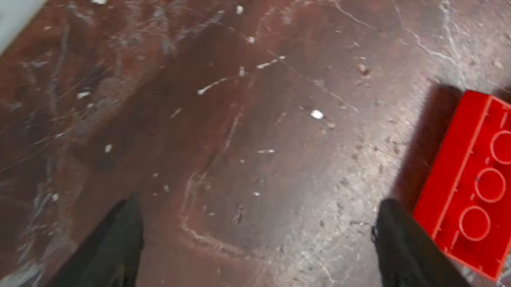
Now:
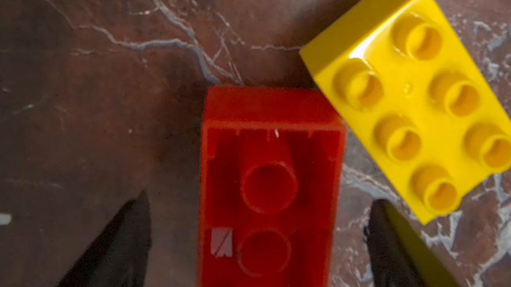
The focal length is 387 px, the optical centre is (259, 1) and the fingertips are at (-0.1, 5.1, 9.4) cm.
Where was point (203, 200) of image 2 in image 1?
[468, 136]
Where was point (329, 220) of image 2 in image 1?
out of view
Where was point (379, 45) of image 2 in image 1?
out of view
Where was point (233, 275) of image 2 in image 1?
[470, 190]
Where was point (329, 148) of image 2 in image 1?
out of view
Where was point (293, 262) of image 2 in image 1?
[502, 200]
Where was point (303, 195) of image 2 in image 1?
out of view
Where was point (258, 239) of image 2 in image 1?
[489, 176]
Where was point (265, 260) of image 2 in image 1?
[488, 190]
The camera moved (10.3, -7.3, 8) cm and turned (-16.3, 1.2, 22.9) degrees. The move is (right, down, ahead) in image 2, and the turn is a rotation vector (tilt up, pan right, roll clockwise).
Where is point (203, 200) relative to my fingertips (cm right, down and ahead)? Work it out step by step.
Match in image 1: (468, 136)
Lens distortion: small
With the camera's turn undone = (468, 136) rotated by (16.3, -1.2, -22.9) degrees = (466, -62)
Shift in x = 466 - 203 = 263 px
Pixels from centre = 466 - 259 = 207 px
Depth = (focal length × move right - pixels from centre × move ahead) / shift = (387 × 10.3 - 207 × 8) / 263 = (3986.1 - 1656) / 263 = 2330.1 / 263 = 8.9 cm
Right of the camera ≈ -1.3 cm
Down from the camera ≈ 4.3 cm
Offset = (right, down, depth) - fingertips = (-1.3, 4.3, 8.9) - (-0.1, 5.1, 9.4) = (-1.2, -0.8, -0.5) cm
Between the fingers? yes
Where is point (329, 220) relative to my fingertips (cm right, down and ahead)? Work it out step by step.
Match in image 1: out of view, so can't triangulate
Estimated depth ≈ 8.8 cm
Right of the camera ≈ 1.6 cm
Down from the camera ≈ 4.7 cm
Offset = (right, down, depth) - fingertips = (1.6, 4.7, 8.8) - (-0.1, 5.1, 9.4) = (1.7, -0.4, -0.6) cm
Between the fingers? yes
